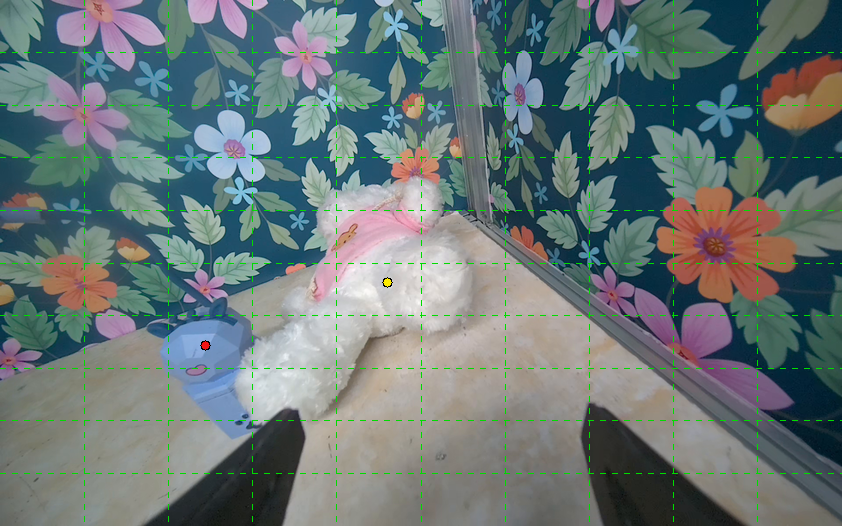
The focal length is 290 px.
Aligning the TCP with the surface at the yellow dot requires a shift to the left.
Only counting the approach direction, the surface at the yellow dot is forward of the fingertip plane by 11.4 centimeters.
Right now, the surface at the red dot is 20.8 centimeters from the gripper tips.
